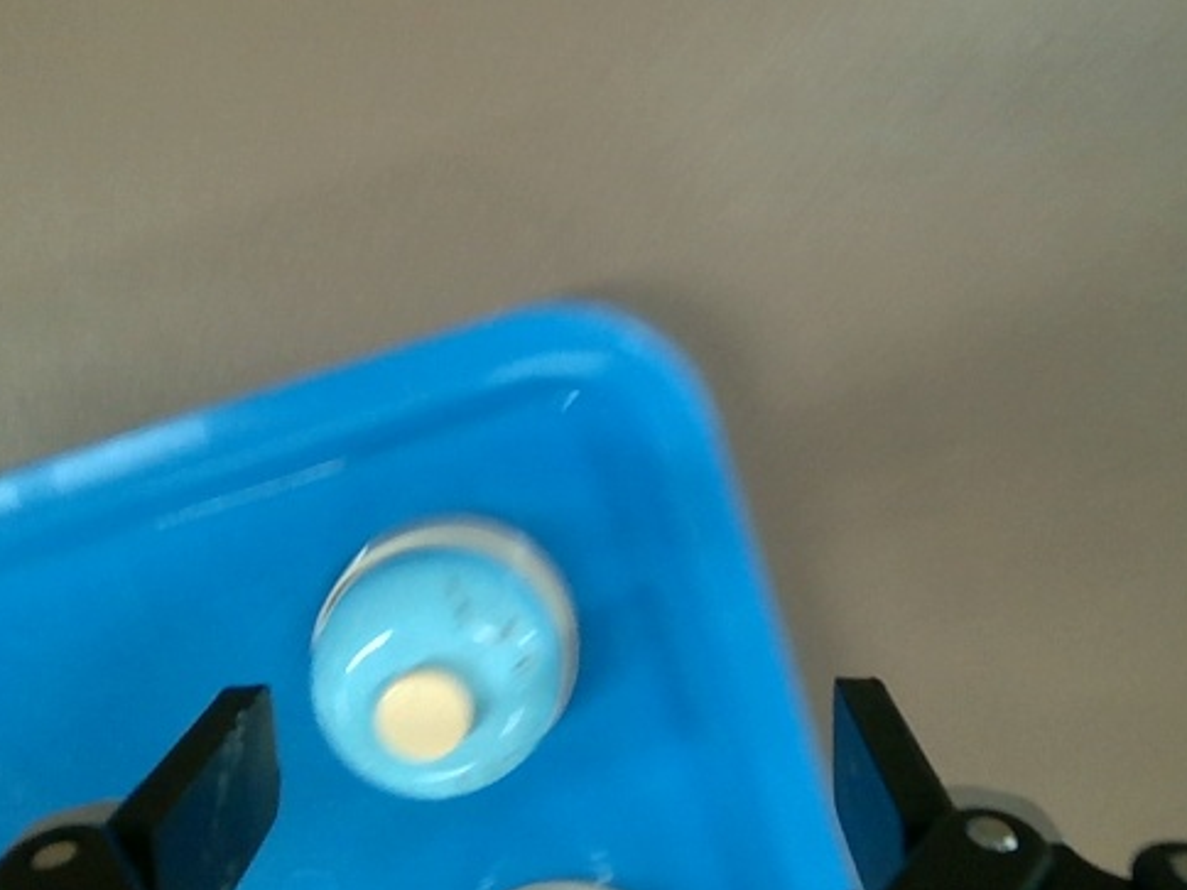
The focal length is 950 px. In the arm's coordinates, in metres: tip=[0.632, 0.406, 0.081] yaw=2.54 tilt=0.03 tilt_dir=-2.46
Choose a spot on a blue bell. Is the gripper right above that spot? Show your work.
Blue bell: at (440, 663)
Going straight down, the gripper lands at: (568, 564)
Offset right in the picture ≈ -0.027 m
Offset up in the picture ≈ -0.011 m
Picture right, in the arm's axes = (cos(yaw), sin(yaw)) = (cos(2.54), sin(2.54)) = (-0.824, 0.566)
Picture up, in the arm's axes = (-sin(yaw), cos(yaw)) = (-0.566, -0.824)
Move = offset right × picture right + offset up × picture up = -0.027 × (-0.824, 0.566) + (-0.011) × (-0.566, -0.824) = (0.028, -0.006) m
New position = tip + move = (0.632, 0.406) + (0.028, -0.006) = (0.660, 0.400) m
Length of the move = √(0.028² + (-0.006)²) = 0.029 m
Lined up (within 0.02 m)? 0.029 ≥ 0.02, so no
